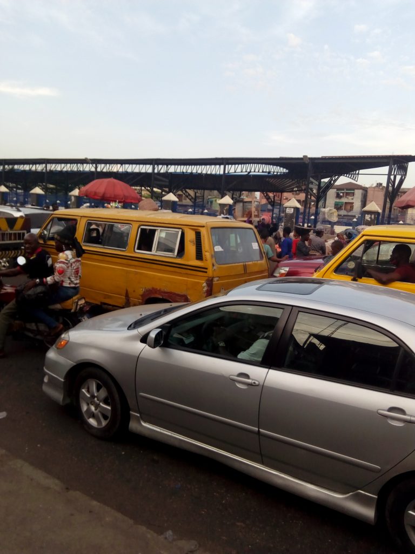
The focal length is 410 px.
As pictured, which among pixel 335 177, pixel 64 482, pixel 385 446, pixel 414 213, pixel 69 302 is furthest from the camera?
pixel 414 213

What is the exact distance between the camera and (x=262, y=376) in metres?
2.82

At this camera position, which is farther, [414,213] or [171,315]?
[414,213]

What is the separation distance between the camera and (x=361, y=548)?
8.44 ft

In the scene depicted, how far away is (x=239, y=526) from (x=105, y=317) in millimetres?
2261

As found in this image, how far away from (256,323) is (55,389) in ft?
6.67

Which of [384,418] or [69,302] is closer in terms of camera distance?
[384,418]

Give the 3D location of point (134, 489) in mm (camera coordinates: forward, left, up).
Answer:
(3021, 534, -1561)

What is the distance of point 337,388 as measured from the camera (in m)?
2.59

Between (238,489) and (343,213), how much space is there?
31.8 meters

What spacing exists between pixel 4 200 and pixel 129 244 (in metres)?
32.4

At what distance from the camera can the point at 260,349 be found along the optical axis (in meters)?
3.00

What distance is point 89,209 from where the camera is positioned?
291 inches

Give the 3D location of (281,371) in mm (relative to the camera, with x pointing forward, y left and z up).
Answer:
(2793, -504, -644)

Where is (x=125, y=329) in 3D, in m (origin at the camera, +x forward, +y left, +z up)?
(3.67, 0.73, -0.46)

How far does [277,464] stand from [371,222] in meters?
18.0

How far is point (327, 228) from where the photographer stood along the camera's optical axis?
2273 cm

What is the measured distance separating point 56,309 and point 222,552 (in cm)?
397

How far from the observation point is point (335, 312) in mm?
2760

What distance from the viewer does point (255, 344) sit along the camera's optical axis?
3.08 meters

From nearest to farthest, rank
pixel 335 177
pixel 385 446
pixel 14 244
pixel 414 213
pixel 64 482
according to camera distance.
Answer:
pixel 385 446 → pixel 64 482 → pixel 14 244 → pixel 335 177 → pixel 414 213

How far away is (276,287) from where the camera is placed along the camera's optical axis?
3328 millimetres

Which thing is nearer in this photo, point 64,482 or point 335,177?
point 64,482
